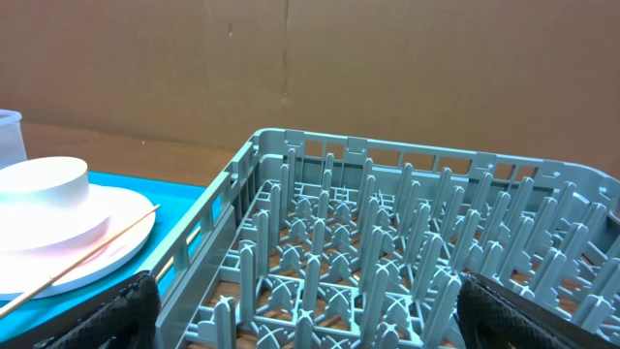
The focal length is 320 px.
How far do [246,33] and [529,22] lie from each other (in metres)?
0.450

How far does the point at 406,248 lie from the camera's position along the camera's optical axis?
353 millimetres

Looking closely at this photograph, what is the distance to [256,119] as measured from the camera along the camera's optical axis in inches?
24.22

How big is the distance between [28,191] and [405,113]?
52.4 centimetres

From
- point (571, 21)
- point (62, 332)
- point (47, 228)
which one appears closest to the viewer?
point (62, 332)

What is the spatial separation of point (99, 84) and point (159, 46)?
6.88 inches

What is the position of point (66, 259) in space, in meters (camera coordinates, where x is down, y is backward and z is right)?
(0.083, -0.298, -0.231)

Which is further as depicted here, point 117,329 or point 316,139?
point 316,139

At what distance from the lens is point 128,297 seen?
0.262 feet

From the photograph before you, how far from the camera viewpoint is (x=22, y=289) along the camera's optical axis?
0.274 metres

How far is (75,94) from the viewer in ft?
2.205

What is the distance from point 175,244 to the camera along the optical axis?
232 mm

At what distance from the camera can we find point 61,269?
28.4 centimetres

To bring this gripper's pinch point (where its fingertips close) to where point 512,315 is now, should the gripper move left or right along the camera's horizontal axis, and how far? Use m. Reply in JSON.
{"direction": "right", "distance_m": 0.047}

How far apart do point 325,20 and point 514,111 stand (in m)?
0.353

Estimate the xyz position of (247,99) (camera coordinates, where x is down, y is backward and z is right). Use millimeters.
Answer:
(-141, -601, -114)

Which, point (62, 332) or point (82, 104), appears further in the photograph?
point (82, 104)

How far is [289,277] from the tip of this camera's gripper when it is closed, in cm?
24.4

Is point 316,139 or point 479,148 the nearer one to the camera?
point 316,139

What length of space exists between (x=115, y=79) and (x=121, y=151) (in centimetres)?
15.6

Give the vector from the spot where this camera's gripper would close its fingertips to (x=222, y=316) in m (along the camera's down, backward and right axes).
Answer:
(0.073, -0.141, -0.064)

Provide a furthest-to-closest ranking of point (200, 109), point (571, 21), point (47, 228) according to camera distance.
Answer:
point (200, 109), point (571, 21), point (47, 228)

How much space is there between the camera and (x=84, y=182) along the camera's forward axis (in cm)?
32.1

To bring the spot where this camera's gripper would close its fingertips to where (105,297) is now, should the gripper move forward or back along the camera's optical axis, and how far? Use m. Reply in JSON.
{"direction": "back", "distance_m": 0.021}

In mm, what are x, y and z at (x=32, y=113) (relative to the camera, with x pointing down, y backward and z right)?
(-136, -715, -631)

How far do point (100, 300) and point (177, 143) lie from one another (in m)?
0.634

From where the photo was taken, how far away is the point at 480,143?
55.5 cm
